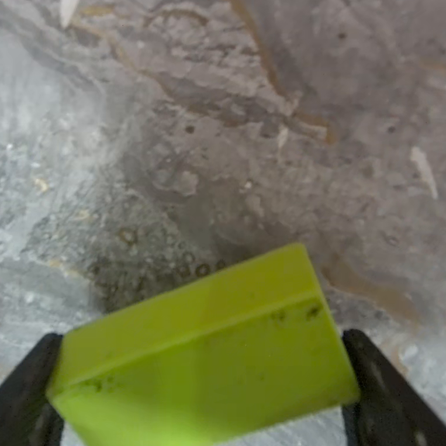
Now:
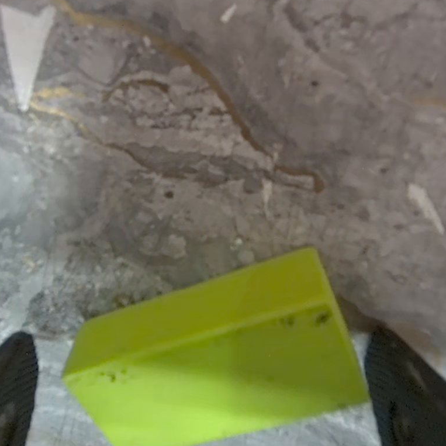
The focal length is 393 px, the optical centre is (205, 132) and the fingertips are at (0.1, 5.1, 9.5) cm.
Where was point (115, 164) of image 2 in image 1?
[143, 92]
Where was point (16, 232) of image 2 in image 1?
[33, 150]
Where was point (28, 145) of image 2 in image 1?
[62, 61]
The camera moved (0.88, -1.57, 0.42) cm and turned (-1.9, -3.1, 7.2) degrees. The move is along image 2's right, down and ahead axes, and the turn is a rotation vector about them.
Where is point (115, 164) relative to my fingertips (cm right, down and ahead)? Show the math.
Same point in image 1: (143, 92)
Lens distortion: small
Without the rotation = (143, 92) rotated by (1.9, 3.1, -7.2) degrees = (159, 86)
Parallax in y = 86 − 164 = -78 px
Pixels from centre = 86 − 132 = -46 px
Depth = (focal length × move down − pixels from centre × move ahead) / parallax = (393 × (-1.57) − (-46) × 0.42) / (-78) = (-617.01 − (-19.32)) / (-78) = -597.69 / (-78) = 7.7 cm
Right of the camera = (x − centre x) × depth / focal length = (115 − 205) × 7.7 / 393 = -1.8 cm
Down from the camera = (y − centre y) × depth / focal length = (164 − 132) × 7.7 / 393 = 0.6 cm
From the fingertips = (right, down, depth) − fingertips = (-1.8, 0.6, 7.7) − (0.1, 5.1, 9.5) = (-1.9, -4.5, -1.8) cm
If I closed now, would that point be between the fingertips? no
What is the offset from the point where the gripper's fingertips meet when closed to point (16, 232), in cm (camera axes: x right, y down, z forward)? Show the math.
Same point in image 1: (33, 150)
Lens distortion: small, but non-square pixels can throw off triangulation
Estimated depth ≈ 9.0 cm
Right of the camera ≈ -4.3 cm
Down from the camera ≈ 2.1 cm
From the fingertips = (right, down, depth) − fingertips = (-4.3, 2.1, 9.0) − (0.1, 5.1, 9.5) = (-4.4, -3.0, -0.5) cm
If I closed now, would that point be between the fingertips? no
